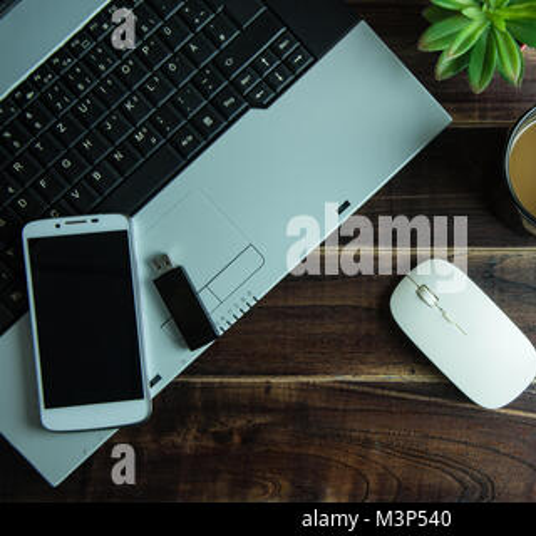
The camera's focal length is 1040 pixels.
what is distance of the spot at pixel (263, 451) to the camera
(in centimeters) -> 74.9 cm
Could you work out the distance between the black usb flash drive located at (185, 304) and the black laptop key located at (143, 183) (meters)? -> 0.086 m
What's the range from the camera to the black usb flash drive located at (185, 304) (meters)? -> 0.705 m
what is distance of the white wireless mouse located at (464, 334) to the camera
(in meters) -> 0.720 m
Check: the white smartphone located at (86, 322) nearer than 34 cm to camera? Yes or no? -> No
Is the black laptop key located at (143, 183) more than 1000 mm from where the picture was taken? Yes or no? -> No
